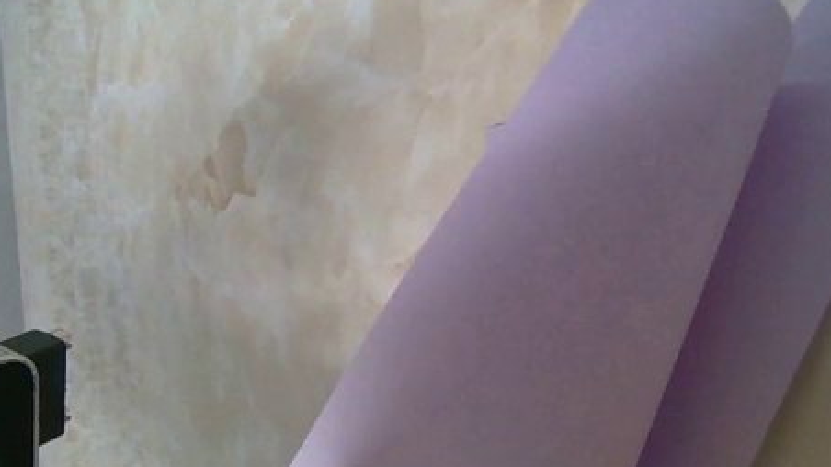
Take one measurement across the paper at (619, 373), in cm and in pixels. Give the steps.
Real size ≈ 5.2 cm
Opposite edges: (417, 257), (752, 450)
Size in pixels = √((752 − 417)² + (450 − 257)²) = 387 px
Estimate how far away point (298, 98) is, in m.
0.195
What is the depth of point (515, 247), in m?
0.084
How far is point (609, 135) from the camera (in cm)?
8.0
